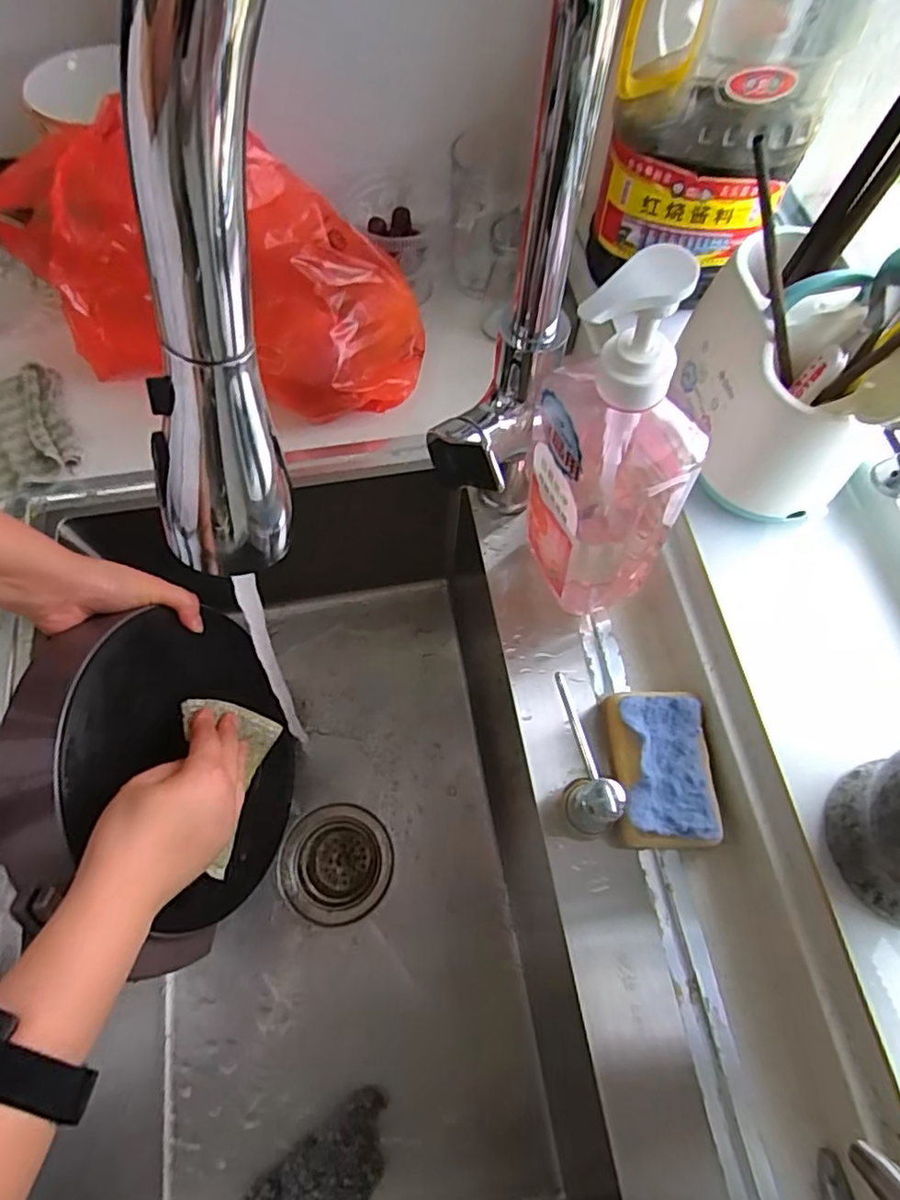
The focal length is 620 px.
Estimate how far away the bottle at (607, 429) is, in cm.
38.0
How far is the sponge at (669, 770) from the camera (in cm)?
42.8
